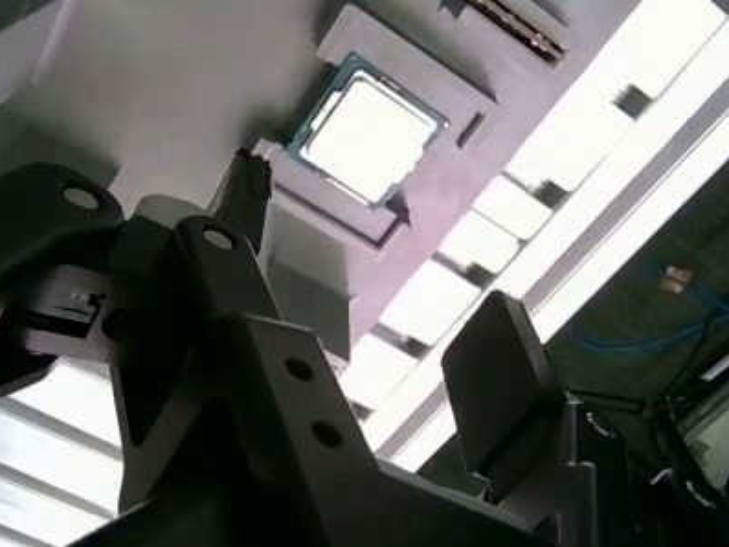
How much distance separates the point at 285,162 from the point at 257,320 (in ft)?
0.473

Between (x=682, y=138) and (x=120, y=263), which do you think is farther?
(x=682, y=138)

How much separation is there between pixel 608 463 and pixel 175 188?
0.588 feet

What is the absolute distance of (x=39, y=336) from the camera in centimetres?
9.9

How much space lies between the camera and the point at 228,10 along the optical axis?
219mm

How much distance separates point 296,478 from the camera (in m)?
0.074

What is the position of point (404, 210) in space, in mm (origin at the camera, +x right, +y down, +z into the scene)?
(13, -21, 250)

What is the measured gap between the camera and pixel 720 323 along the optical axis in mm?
1343

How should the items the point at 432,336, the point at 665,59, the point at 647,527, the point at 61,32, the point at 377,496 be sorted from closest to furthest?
the point at 377,496 < the point at 647,527 < the point at 61,32 < the point at 665,59 < the point at 432,336

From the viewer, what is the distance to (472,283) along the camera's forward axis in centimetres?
28.1

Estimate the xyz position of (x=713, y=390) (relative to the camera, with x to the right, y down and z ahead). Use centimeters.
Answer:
(59.1, 19.9, 126.2)

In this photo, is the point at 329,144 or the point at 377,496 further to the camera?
the point at 329,144

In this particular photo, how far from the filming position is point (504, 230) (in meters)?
0.270

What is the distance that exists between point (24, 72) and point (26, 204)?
131mm

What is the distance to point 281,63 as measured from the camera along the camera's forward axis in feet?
0.746

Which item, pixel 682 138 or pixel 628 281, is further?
pixel 628 281

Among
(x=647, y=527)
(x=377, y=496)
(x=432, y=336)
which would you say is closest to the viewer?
(x=377, y=496)

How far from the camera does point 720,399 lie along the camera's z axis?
1263 millimetres

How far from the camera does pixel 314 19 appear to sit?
0.221 m

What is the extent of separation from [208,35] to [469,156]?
0.092m

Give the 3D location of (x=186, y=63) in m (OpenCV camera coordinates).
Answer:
(-0.056, -0.065, 0.225)

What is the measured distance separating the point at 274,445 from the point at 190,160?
0.179 meters

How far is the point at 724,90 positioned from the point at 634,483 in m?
0.183
